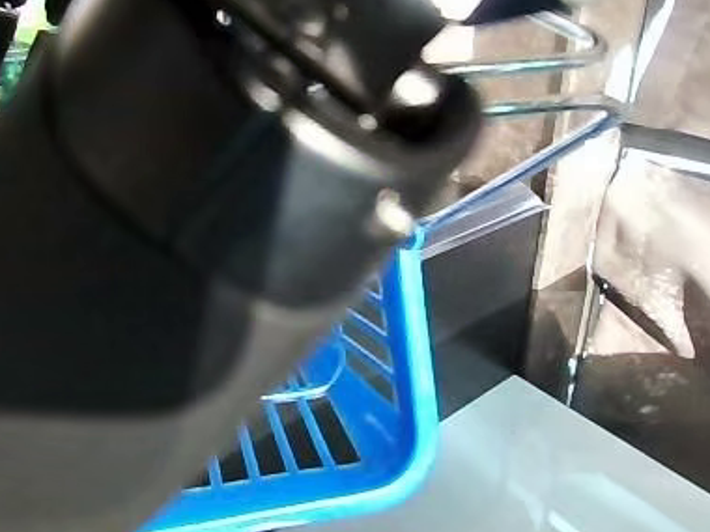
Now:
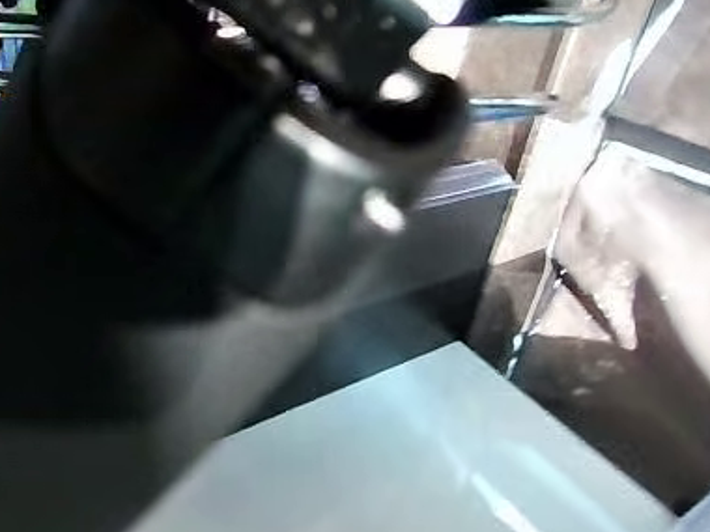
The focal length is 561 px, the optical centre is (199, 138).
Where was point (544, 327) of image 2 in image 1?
[597, 346]
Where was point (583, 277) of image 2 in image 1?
[628, 288]
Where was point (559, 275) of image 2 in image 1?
[603, 290]
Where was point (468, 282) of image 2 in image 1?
[515, 312]
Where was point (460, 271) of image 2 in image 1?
[506, 301]
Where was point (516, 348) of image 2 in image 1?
[572, 372]
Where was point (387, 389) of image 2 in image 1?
[451, 437]
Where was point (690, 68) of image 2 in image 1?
[694, 66]
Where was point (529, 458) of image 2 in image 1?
[614, 491]
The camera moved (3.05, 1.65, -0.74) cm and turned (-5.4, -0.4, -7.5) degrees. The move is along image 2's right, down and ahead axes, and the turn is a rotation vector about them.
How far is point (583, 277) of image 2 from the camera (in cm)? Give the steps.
Match in image 1: (628, 288)
Lens distortion: small
With the camera's turn undone = (628, 288) rotated by (5.4, 0.4, 7.5) degrees = (604, 287)
Shift in x = 604 - 583 = 21 px
Pixels from centre = 604 - 199 = 405 px
Depth = (focal length * move right - pixels from centre * move ahead) / shift = (561 * 3.05 - 405 * (-0.74)) / 21 = (1711.05 - (-299.7)) / 21 = 2010.75 / 21 = 95.8 cm
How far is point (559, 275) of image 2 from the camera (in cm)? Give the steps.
Match in image 1: (603, 290)
Lens distortion: small
With the camera's turn undone = (603, 290) rotated by (5.4, 0.4, 7.5) degrees = (579, 285)
Shift in x = 579 - 559 = 20 px
Pixels from centre = 579 - 199 = 380 px
Depth = (focal length * move right - pixels from centre * move ahead) / shift = (561 * 3.05 - 380 * (-0.74)) / 20 = (1711.05 - (-281.2)) / 20 = 1992.25 / 20 = 99.6 cm
